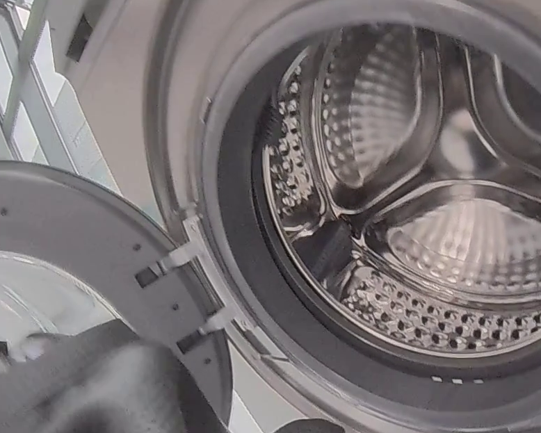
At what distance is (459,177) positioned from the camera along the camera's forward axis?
43.8cm

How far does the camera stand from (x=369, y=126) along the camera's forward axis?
1.673 ft

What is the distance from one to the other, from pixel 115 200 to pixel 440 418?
1.139ft

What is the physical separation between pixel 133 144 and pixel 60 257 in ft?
0.427

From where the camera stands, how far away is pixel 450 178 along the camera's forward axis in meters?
0.447

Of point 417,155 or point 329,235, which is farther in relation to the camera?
point 329,235

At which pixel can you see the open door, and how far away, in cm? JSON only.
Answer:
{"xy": [29, 271], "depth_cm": 29.8}

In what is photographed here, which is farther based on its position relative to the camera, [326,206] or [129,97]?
[326,206]

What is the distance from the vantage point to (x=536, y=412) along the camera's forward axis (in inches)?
6.93

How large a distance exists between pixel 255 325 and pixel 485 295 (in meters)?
0.336

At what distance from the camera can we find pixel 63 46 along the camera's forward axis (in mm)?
347

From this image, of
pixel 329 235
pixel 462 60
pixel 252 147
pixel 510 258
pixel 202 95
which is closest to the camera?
pixel 202 95

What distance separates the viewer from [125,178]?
1.314 feet

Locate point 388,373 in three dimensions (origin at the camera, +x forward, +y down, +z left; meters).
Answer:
(0.314, 0.151, -0.112)

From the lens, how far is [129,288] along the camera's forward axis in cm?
32.4

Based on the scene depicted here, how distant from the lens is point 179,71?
274mm

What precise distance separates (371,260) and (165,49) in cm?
45.1

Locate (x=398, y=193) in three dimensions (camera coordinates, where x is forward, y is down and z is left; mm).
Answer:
(516, -36, -189)
